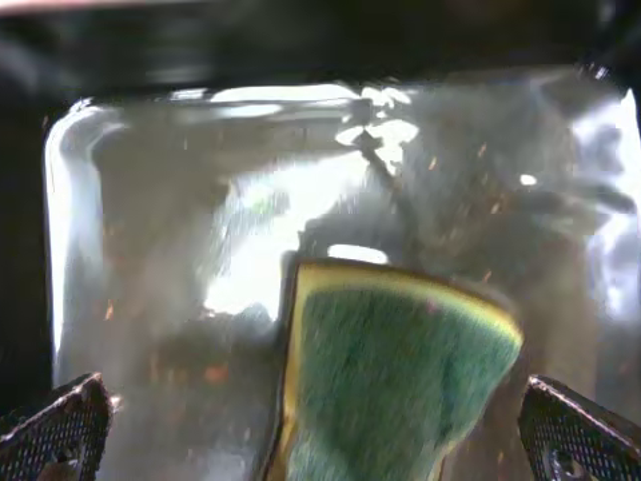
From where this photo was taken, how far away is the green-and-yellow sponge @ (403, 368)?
The green-and-yellow sponge @ (403, 368) sits about 11 centimetres away.
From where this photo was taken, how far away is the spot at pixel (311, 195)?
The spot at pixel (311, 195) sits about 13 centimetres away.
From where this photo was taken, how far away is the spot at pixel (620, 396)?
The spot at pixel (620, 396) sits about 12 centimetres away.
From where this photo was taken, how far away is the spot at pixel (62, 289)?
The spot at pixel (62, 289) sits about 13 centimetres away.
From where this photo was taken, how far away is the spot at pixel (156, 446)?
The spot at pixel (156, 446) sits about 13 centimetres away.
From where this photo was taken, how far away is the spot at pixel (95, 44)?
The spot at pixel (95, 44) sits about 11 centimetres away.
